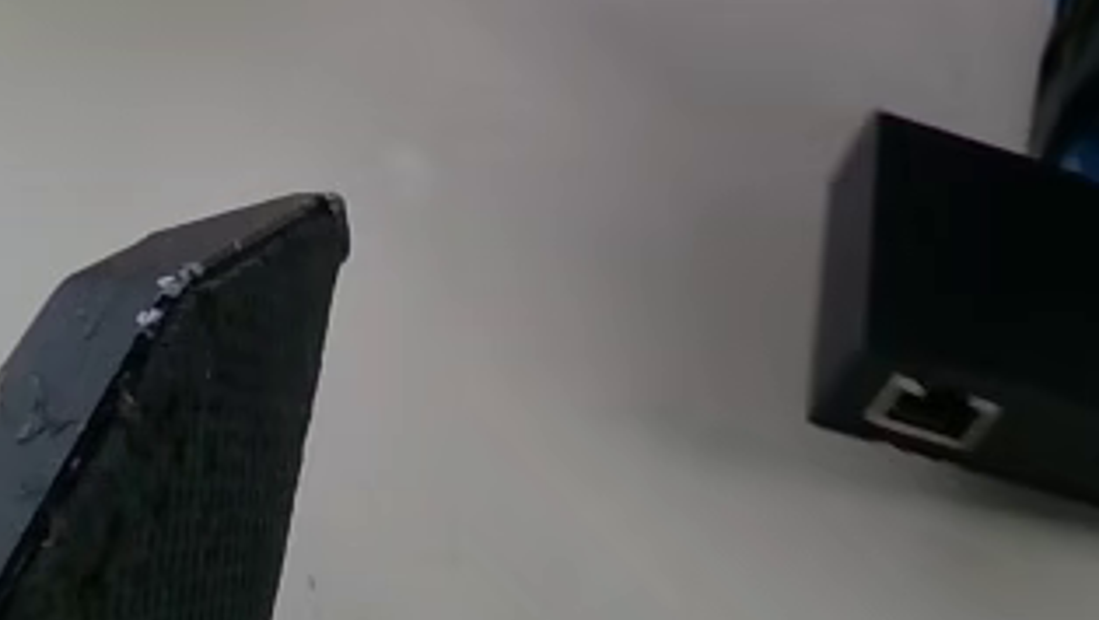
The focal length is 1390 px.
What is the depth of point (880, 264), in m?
0.18
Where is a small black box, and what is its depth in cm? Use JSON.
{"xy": [1023, 320], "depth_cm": 18.2}
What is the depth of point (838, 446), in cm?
19.5
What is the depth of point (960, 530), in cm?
18.8
